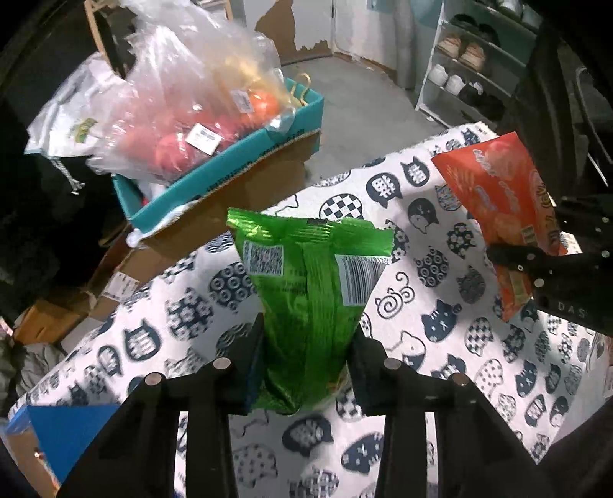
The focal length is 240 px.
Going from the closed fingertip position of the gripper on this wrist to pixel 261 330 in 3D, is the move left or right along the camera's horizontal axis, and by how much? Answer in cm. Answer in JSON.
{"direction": "left", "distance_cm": 1.8}

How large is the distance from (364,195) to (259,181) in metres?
0.213

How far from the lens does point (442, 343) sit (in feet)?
0.566

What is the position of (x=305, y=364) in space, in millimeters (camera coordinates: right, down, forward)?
(0, 43, 90)

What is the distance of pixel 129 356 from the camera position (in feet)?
0.470

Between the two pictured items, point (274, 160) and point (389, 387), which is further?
point (274, 160)

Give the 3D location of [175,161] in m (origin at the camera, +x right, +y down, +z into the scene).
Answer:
(-0.156, -0.117, 0.235)

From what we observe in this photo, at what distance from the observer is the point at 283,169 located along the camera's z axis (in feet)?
1.272

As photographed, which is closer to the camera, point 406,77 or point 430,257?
point 430,257

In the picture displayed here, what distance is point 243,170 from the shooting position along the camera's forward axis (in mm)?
314

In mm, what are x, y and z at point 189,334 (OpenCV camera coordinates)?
(-91, 60, 162)

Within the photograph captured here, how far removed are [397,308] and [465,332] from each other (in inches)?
3.03

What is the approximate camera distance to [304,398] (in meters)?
0.097

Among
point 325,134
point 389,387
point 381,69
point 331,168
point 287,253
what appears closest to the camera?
point 389,387

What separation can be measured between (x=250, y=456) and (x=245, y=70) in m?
0.430

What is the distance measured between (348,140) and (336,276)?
855 mm

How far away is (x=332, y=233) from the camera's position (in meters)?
0.099

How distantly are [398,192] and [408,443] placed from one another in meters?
0.214

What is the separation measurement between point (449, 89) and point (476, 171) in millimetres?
1007

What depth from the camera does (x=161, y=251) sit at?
1.051ft

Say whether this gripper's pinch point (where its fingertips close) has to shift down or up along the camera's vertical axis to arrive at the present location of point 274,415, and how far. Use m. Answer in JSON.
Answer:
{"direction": "down", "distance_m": 0.083}

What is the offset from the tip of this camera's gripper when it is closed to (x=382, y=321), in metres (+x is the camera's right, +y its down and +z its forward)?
(0.064, 0.018, 0.051)

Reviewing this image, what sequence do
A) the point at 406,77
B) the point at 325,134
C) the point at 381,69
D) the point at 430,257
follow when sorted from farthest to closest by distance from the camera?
1. the point at 381,69
2. the point at 406,77
3. the point at 325,134
4. the point at 430,257

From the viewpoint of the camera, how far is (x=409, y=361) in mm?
168

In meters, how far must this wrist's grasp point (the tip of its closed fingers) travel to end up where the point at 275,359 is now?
0.041

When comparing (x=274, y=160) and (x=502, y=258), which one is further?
(x=274, y=160)

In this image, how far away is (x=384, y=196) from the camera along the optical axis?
0.208m
